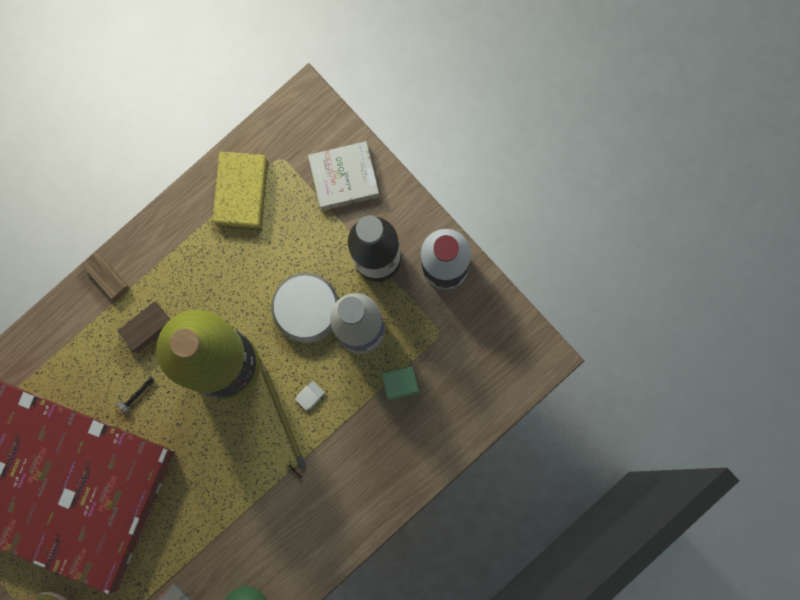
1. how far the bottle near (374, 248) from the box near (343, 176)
20 cm
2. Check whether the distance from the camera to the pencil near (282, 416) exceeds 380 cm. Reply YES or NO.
NO
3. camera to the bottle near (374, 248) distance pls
173 cm
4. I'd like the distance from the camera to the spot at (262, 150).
194 cm
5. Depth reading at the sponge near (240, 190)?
190 cm
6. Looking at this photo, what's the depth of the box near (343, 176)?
191 cm
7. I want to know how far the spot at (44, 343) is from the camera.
192 cm
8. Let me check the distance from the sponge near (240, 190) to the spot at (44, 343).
32 cm
